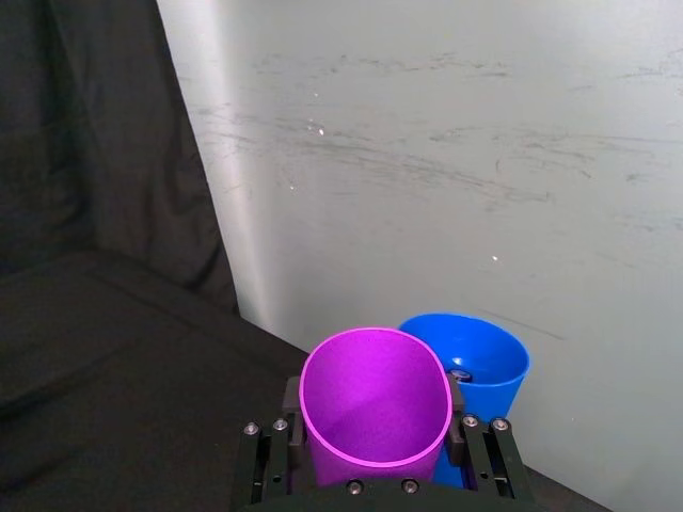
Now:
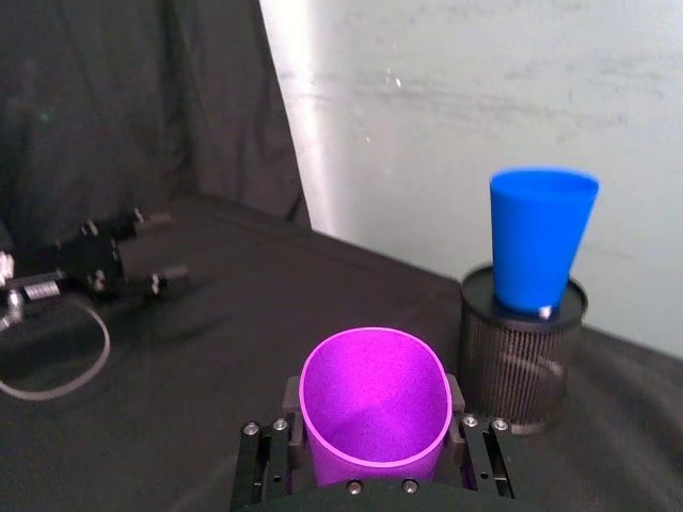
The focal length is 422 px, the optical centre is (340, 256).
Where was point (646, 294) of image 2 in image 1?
[577, 376]
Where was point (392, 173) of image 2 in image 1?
[317, 225]
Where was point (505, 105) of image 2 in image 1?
[431, 167]
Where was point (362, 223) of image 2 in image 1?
[289, 274]
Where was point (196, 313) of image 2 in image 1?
[43, 442]
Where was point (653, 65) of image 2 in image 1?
[579, 144]
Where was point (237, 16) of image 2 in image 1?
[139, 50]
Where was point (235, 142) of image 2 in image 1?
[141, 188]
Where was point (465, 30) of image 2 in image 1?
[389, 85]
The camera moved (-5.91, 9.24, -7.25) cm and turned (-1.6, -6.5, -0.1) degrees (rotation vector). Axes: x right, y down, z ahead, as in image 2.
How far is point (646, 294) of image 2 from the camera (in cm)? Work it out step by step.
In image 1: (577, 376)
Lens distortion: small
Without the rotation = (577, 376) rotated by (1.6, 6.5, 0.1) degrees = (642, 372)
Parallax in y = 372 − 294 = 78 px
Pixels from centre = 372 − 256 = 116 px
Depth = (focal length × move down − pixels from centre × move ahead) / parallax = (422 × 9.24 − 116 × (-7.25)) / 78 = (3899.28 − (-841)) / 78 = 4740.28 / 78 = 60.8 cm
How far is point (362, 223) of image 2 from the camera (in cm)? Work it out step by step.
In image 1: (289, 274)
Lens distortion: small
Without the rotation = (289, 274) rotated by (1.6, 6.5, 0.1) degrees = (337, 262)
Parallax in y = 262 − 223 = 39 px
Pixels from centre = 262 − 256 = 6 px
Depth = (focal length × move down − pixels from centre × move ahead) / parallax = (422 × 9.24 − 6 × (-7.25)) / 39 = (3899.28 − (-43.5)) / 39 = 3942.78 / 39 = 101.1 cm
